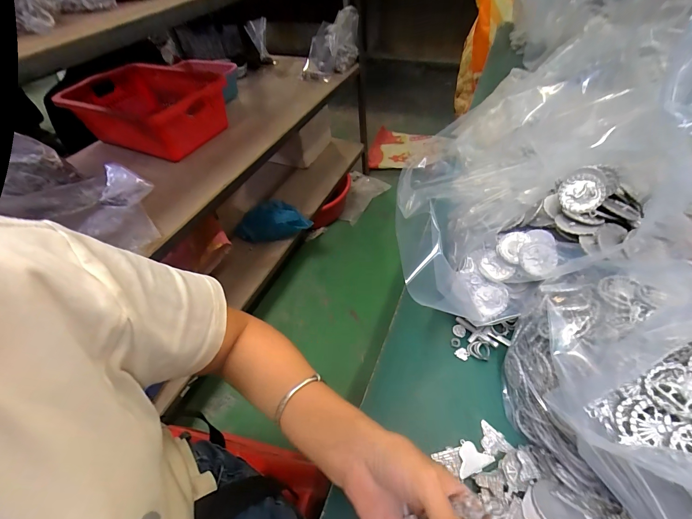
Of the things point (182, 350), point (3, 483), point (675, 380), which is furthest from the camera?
point (182, 350)

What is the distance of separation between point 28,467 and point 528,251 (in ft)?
1.311

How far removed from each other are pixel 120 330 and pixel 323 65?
1.263 metres

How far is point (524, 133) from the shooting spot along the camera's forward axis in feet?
1.678

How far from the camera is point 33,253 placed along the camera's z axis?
0.165 m

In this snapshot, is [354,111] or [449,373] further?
[354,111]

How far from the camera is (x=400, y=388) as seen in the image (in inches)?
13.32

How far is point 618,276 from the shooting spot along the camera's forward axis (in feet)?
0.917

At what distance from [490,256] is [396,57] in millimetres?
1720

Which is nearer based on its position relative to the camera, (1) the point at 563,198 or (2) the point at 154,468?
(2) the point at 154,468

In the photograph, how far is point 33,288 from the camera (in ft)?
0.524

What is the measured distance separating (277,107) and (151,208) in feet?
1.718

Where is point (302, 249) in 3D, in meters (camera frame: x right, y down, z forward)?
(-0.201, -0.045, 1.406)

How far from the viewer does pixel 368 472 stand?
0.748 feet

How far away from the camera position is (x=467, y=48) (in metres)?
1.171

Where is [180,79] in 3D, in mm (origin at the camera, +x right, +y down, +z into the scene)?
(-508, -554, 944)

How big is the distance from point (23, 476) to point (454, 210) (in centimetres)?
48.9

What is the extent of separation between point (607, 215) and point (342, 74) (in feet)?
3.541

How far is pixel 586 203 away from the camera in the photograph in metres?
0.311

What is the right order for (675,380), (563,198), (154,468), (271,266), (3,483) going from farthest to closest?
(271,266), (563,198), (154,468), (675,380), (3,483)

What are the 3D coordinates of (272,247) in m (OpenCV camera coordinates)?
(-0.275, -0.045, 1.149)

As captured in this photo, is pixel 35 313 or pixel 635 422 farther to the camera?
pixel 635 422

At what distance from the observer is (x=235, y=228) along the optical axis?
128.1 centimetres
